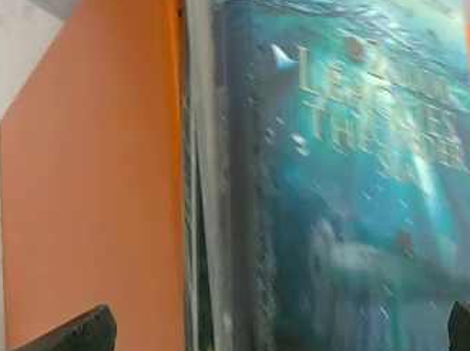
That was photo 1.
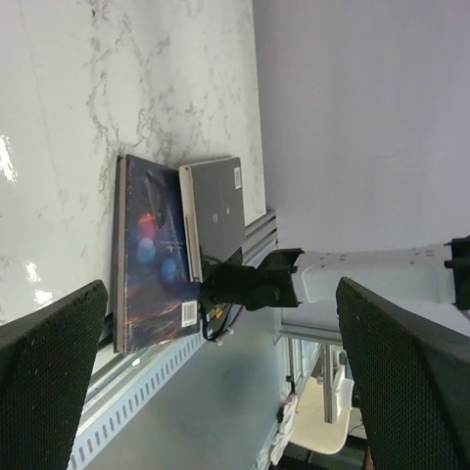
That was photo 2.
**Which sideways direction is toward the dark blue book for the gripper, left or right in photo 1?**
Right.

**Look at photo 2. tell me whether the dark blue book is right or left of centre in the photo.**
Left.

